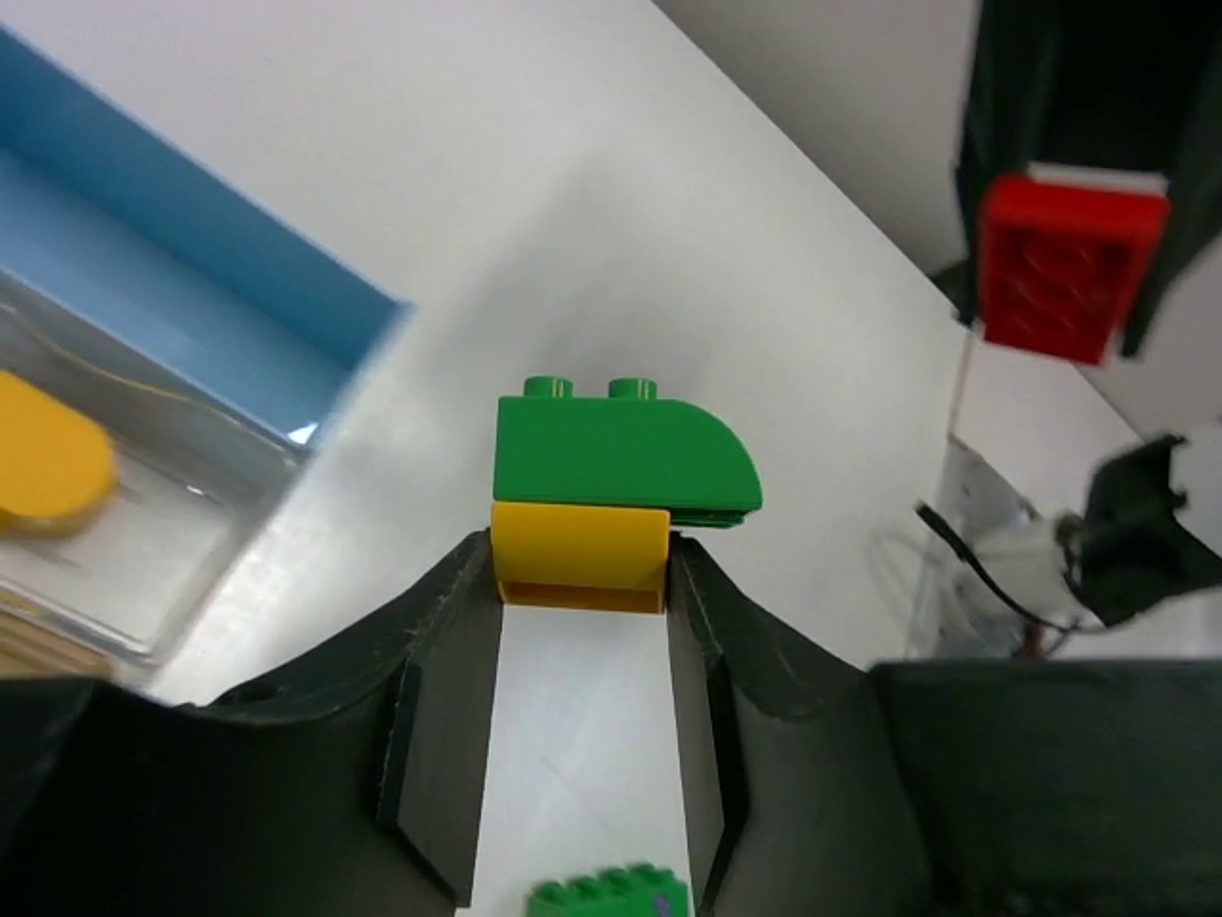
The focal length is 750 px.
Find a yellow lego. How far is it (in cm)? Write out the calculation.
Position in the image: (562, 554)
Opposite edges: (493, 552), (665, 561)
Apparent size = √((665 − 493)² + (561 − 552)²) = 172 px
Actual size ≈ 3.1 cm
Depth = focal length × actual size / apparent size = 750 × 3.1 / 172 = 13.5 cm
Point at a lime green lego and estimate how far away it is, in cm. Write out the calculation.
Position in the image: (634, 447)
Opposite edges: (499, 429), (753, 464)
Apparent size = √((753 − 499)² + (464 − 429)²) = 256 px
Actual size ≈ 4.6 cm
Depth = focal length × actual size / apparent size = 750 × 4.6 / 256 = 13.5 cm
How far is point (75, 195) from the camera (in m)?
0.303
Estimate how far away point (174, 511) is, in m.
0.291
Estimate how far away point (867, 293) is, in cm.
58.0
